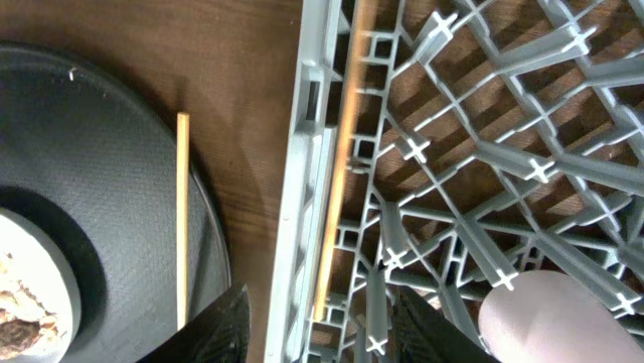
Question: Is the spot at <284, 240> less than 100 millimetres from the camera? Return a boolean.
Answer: False

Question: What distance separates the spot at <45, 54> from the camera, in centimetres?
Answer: 25.9 centimetres.

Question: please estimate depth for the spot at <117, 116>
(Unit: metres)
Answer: 0.272 metres.

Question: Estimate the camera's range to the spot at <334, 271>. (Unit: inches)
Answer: 10.1 inches.

